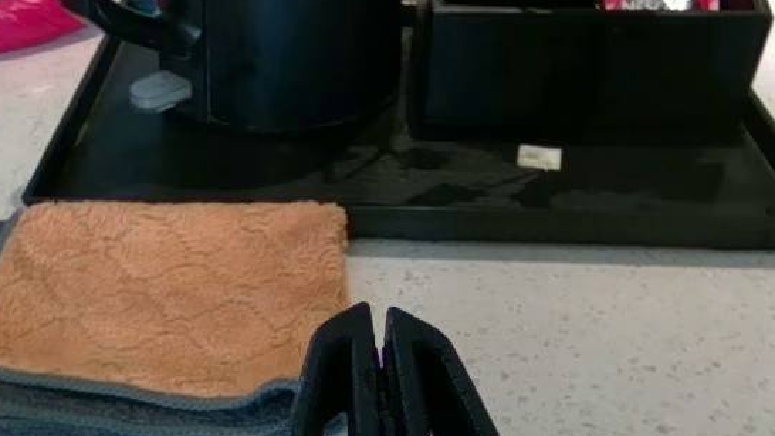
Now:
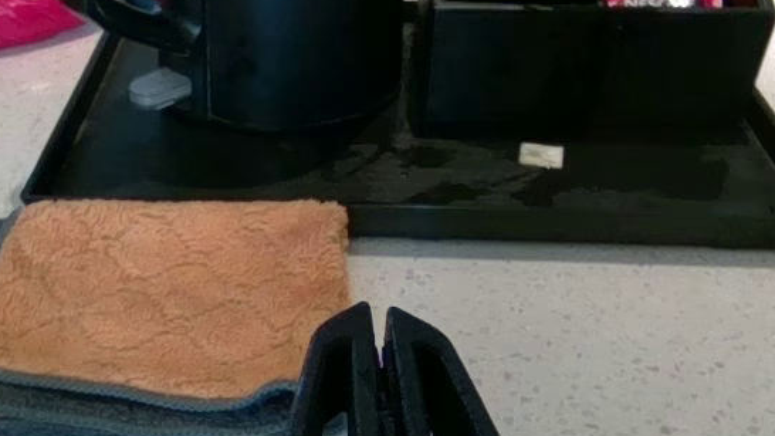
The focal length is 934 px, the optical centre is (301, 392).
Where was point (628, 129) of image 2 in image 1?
[625, 132]
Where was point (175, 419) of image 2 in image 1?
[175, 418]
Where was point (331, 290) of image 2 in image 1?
[330, 291]
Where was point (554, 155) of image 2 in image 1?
[552, 157]
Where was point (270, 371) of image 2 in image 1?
[269, 370]
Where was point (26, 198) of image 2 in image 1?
[27, 199]
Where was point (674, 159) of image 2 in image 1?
[672, 161]
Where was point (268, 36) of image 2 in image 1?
[268, 39]
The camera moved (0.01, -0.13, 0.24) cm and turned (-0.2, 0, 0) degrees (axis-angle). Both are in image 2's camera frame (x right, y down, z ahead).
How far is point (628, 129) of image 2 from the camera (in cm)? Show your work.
Match in image 1: (625, 132)
Lens distortion: small
Corrected for the turn = (625, 132) rotated by (0.2, 0, 0) degrees = (625, 128)
Disparity in x = 625 - 628 = -3 px, too small to triangulate
Estimated depth ≈ 48.3 cm
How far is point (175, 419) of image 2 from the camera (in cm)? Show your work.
Match in image 1: (175, 418)
Lens distortion: small
Corrected for the turn = (175, 418) rotated by (0.2, 0, 0) degrees = (175, 415)
Disparity in y = 415 - 419 = -4 px, too small to triangulate
Estimated depth ≈ 30.4 cm
